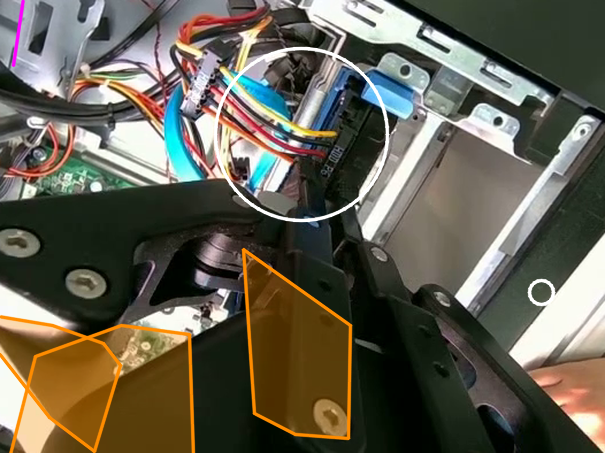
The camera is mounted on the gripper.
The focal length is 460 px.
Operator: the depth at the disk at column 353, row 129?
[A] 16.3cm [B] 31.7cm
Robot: A
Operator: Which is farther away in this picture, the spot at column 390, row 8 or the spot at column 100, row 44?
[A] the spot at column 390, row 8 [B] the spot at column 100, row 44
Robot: B
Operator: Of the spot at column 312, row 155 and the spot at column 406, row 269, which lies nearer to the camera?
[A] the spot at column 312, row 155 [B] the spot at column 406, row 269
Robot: A
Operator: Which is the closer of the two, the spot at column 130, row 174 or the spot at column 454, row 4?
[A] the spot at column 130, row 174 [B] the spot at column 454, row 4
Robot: B
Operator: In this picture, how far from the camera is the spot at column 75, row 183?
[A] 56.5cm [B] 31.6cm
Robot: B
